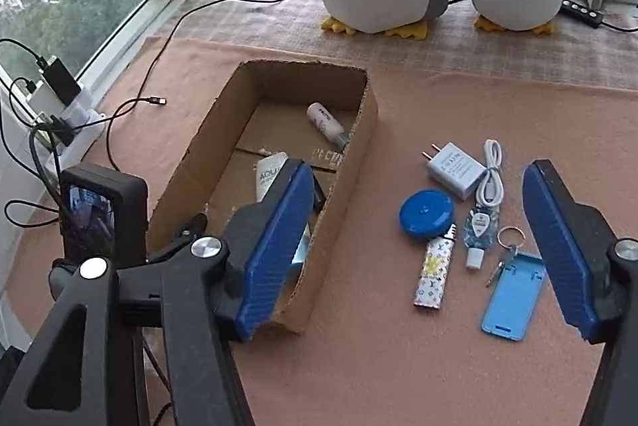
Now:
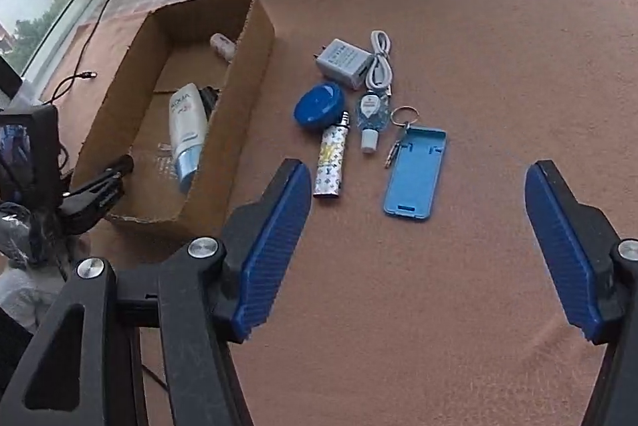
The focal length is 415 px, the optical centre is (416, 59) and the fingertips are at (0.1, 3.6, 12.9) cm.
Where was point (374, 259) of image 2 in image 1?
[464, 370]
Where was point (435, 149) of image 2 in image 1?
[537, 276]
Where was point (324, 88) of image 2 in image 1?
[434, 197]
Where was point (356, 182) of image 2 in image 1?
[457, 297]
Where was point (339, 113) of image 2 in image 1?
[447, 225]
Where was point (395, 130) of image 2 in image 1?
[500, 251]
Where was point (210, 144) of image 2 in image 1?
[316, 245]
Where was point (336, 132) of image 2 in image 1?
[443, 245]
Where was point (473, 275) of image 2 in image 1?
[551, 393]
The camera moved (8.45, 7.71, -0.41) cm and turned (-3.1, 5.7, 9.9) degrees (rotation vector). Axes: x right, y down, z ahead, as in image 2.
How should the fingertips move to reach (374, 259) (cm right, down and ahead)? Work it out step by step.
In image 1: (464, 370)
Lens distortion: too large to triangulate
Depth by eye ~ 28.2 cm
Right of the camera ~ -3.1 cm
Down from the camera ~ 14.8 cm
Offset = (right, down, depth) - fingertips = (-3.1, 14.8, 28.2) - (0.1, 3.6, 12.9) = (-3.2, 11.2, 15.3) cm
Between the fingers? no
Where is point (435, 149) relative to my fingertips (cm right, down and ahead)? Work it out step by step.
In image 1: (537, 276)
Lens distortion: too large to triangulate
Depth by eye ~ 33.3 cm
Right of the camera = (x - centre x) * depth / focal length = (435 - 416) * 33.3 / 415 = 1.5 cm
Down from the camera = (y - centre y) * depth / focal length = (149 - 59) * 33.3 / 415 = 7.2 cm
Offset = (right, down, depth) - fingertips = (1.5, 7.2, 33.3) - (0.1, 3.6, 12.9) = (1.4, 3.6, 20.4) cm
Between the fingers? no
